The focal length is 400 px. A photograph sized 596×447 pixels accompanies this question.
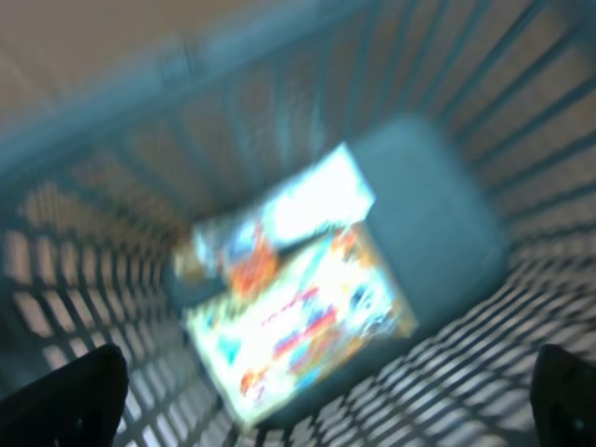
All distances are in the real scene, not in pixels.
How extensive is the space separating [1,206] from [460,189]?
426 millimetres

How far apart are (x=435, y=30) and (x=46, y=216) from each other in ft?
1.060

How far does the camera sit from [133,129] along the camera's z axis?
0.246 meters

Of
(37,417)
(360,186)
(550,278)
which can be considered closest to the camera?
(37,417)

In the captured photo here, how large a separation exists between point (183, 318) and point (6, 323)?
211mm

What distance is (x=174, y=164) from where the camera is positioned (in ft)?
0.997

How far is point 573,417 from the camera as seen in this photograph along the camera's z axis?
76 millimetres

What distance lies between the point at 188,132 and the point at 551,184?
32.6cm

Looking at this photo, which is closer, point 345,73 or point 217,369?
point 345,73

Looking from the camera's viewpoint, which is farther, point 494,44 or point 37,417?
point 494,44

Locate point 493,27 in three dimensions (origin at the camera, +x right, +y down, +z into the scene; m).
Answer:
(0.164, -0.164, 0.327)

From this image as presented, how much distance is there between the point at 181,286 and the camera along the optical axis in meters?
0.431

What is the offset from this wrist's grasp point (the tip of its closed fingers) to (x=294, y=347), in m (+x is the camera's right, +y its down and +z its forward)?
(-0.007, 0.094, 0.322)

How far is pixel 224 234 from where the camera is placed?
0.408 m

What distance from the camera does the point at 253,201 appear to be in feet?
1.417

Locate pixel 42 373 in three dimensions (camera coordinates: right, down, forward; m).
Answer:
(-0.141, 0.083, 0.230)

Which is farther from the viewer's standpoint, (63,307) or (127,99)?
(63,307)

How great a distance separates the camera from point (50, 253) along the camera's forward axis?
0.883 ft

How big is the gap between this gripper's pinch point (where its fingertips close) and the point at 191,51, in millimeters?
196

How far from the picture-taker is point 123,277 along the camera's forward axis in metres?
0.355

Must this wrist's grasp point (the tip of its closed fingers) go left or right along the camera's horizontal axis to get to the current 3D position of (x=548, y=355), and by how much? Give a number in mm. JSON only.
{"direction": "right", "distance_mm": 50}

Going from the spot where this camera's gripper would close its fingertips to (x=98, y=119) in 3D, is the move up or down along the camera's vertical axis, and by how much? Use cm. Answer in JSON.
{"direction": "up", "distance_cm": 9.1}

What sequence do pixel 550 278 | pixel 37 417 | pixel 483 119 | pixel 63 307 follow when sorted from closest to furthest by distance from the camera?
pixel 37 417 → pixel 63 307 → pixel 550 278 → pixel 483 119

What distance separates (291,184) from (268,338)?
16.3cm

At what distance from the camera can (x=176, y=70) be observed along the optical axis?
8.96 inches

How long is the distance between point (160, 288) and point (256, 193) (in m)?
0.139

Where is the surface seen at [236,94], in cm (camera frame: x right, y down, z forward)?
(-4.0, -8.4, 26.7)
